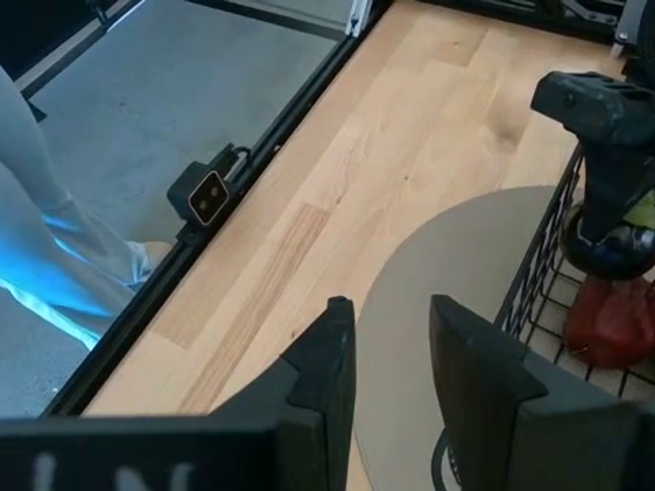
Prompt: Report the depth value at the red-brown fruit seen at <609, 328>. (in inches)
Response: 11.9

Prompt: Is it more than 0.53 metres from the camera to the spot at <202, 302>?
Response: No

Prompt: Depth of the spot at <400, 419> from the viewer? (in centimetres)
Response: 33.8

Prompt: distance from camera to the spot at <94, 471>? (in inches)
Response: 1.4

